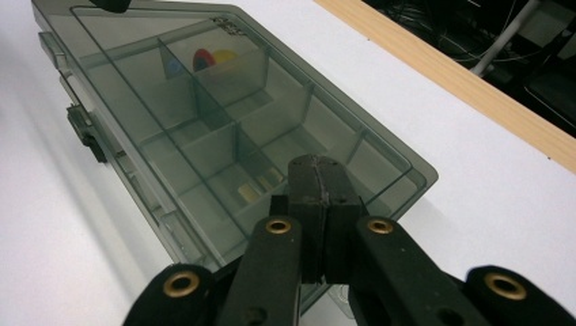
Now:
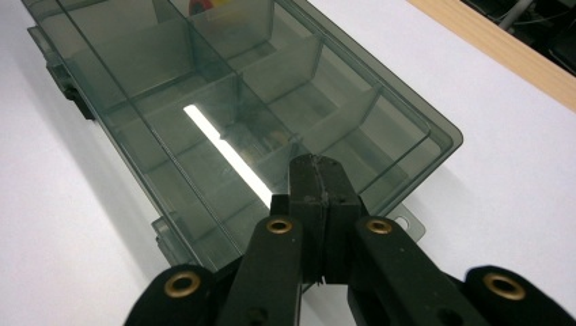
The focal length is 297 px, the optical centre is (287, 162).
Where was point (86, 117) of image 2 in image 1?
[99, 160]
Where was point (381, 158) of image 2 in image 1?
[364, 193]
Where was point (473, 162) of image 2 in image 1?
[451, 196]
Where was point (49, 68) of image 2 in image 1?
[71, 120]
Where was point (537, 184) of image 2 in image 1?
[510, 216]
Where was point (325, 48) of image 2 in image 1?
[313, 97]
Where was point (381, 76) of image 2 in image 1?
[362, 123]
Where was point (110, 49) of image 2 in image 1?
[125, 102]
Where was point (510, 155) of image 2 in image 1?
[484, 190]
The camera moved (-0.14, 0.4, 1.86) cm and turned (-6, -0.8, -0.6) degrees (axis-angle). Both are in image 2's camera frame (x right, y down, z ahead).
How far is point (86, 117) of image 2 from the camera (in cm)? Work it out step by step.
Same point in image 1: (99, 160)
Lens distortion: small
Corrected for the turn = (99, 160) rotated by (6, 0.8, 0.6) degrees = (104, 127)
Disparity in x = 104 - 86 = 18 px
Pixels from centre = 104 - 287 = -183 px
Depth = (focal length × move right - pixels from centre × move ahead) / disparity = (297 × (-0.14) - (-183) × 1.86) / 18 = (-41.58 - (-340.38)) / 18 = 298.8 / 18 = 16.6 cm
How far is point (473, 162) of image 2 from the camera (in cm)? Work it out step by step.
Same point in image 1: (451, 196)
Lens distortion: small
Corrected for the turn = (451, 196) rotated by (6, 0.8, 0.6) degrees = (455, 167)
Disparity in x = 455 - 473 = -18 px
Pixels from centre = 455 - 287 = 168 px
Depth = (focal length × move right - pixels from centre × move ahead) / disparity = (297 × (-0.14) - 168 × 1.86) / (-18) = (-41.58 - 312.48) / (-18) = -354.06 / (-18) = 19.7 cm
